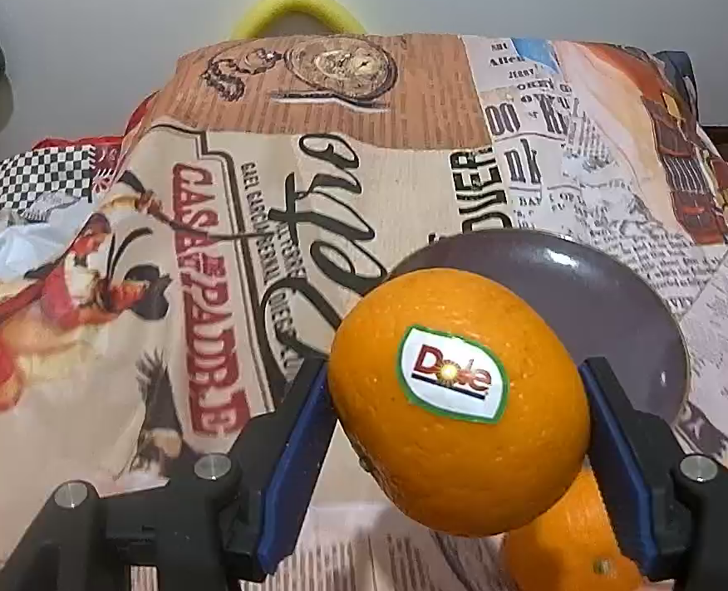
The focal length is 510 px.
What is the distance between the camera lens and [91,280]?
30.3 cm

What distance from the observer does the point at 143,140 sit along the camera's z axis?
408mm

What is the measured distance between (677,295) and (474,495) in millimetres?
315

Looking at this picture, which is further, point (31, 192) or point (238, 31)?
point (238, 31)

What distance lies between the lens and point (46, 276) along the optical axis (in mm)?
294

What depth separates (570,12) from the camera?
3.965 ft

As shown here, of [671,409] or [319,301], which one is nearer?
[671,409]

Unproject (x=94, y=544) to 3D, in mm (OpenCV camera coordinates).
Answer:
(-43, 39, 65)

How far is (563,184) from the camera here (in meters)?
0.420

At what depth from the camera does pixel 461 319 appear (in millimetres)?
91

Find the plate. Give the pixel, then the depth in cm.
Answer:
(632,309), 30.2 cm

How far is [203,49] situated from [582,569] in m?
0.693

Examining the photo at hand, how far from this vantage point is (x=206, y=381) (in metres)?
0.296

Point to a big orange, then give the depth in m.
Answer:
[458, 400], 0.084 m

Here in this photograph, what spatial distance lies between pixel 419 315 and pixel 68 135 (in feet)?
5.191

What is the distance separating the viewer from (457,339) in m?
0.088

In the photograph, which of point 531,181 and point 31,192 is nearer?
point 531,181

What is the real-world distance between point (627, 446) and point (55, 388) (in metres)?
0.293

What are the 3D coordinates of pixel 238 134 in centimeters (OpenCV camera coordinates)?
(-12.3, -14.7, 45.6)
